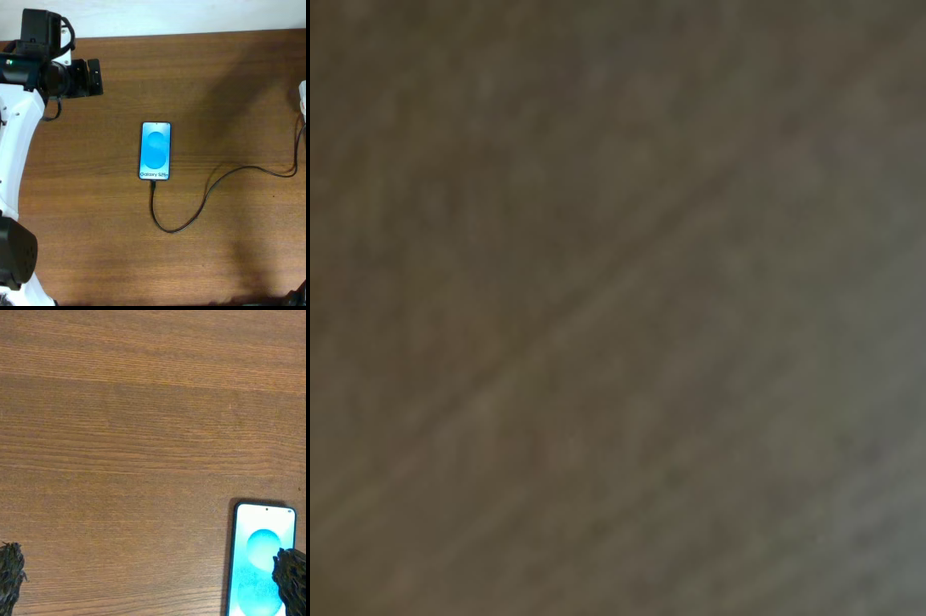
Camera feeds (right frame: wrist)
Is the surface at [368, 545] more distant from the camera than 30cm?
No
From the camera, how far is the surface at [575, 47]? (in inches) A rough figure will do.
Estimated at 7in.
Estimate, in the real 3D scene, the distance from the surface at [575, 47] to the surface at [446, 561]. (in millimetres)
I'd say 73mm.
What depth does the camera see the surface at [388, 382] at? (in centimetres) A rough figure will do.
About 18cm.
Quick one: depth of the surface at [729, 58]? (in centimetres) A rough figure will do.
It's 18cm away.
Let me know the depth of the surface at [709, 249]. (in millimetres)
It's 182mm away.
